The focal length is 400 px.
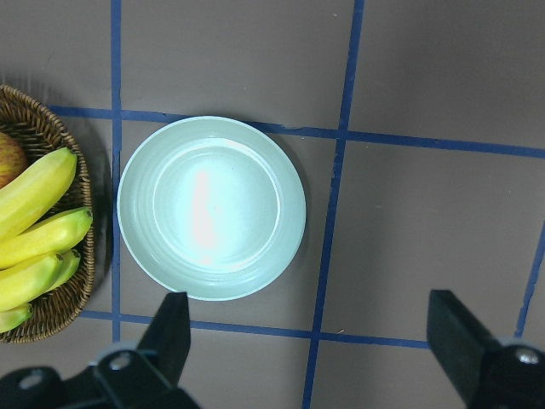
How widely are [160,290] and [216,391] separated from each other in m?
0.150

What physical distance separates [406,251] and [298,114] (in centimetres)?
19.5

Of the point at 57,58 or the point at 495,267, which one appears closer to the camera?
the point at 57,58

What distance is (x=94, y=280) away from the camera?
46.4cm

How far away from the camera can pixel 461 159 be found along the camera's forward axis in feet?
1.388

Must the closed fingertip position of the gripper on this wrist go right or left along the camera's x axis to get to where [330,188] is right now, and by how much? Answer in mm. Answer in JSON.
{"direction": "right", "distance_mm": 45}

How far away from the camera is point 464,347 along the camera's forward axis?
0.378ft

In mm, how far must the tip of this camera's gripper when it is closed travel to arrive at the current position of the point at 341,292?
317

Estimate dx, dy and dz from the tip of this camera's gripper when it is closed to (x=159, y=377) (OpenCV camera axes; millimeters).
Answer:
(-39, 1, -68)

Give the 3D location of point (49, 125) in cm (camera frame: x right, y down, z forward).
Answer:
(-22.7, -7.7, 39.3)

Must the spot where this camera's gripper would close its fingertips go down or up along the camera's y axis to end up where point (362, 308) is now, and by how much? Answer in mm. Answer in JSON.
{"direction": "down", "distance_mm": 85}

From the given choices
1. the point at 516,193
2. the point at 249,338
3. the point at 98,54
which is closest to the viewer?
the point at 98,54

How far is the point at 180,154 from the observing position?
16.37 inches

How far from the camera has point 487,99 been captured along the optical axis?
16.04 inches

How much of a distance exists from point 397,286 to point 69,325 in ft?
1.290

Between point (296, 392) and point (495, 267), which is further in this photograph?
point (296, 392)

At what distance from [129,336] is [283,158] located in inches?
11.38

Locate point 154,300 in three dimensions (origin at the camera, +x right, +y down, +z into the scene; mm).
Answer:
(-147, 114, 469)

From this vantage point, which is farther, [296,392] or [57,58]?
[296,392]

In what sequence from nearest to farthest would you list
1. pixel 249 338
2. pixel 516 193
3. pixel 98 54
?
1. pixel 98 54
2. pixel 516 193
3. pixel 249 338

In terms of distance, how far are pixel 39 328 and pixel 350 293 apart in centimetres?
35.4

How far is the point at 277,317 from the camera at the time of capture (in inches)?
18.58

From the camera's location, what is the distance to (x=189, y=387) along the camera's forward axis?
1.631 ft

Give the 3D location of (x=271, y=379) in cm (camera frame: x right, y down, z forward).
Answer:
(-1.0, 21.8, 49.2)

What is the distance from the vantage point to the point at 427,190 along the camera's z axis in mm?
432

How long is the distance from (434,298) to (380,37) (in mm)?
327

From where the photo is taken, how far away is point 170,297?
0.139m
